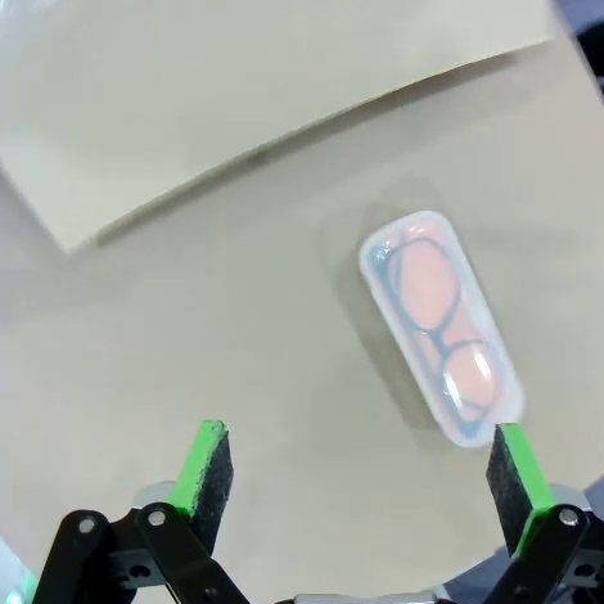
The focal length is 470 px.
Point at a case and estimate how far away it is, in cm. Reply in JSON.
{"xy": [441, 327], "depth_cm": 30.7}
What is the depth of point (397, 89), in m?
0.271
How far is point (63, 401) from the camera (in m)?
0.265
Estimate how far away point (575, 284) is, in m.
0.322
